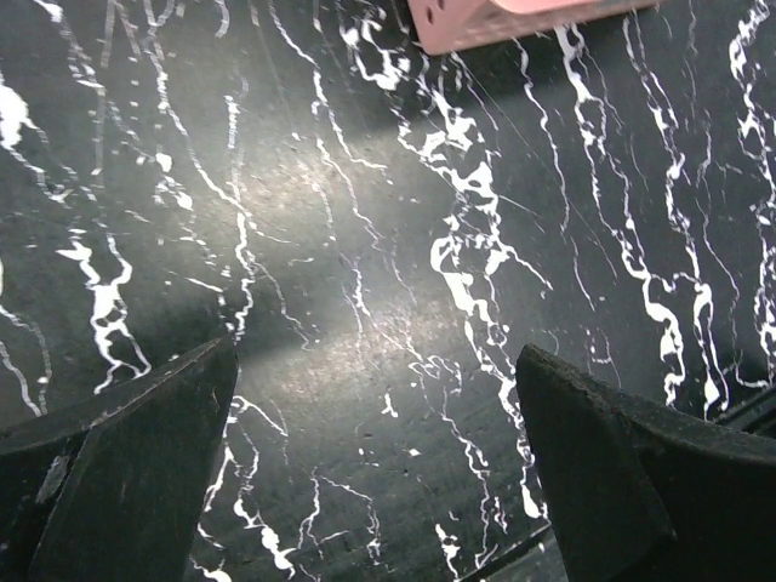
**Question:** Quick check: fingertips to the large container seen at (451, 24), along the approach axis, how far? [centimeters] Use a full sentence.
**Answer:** In the pointing direction, the distance still to close between the jaws and the large container seen at (451, 24) is 18.0cm.

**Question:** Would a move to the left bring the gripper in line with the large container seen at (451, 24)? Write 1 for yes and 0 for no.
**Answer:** 0

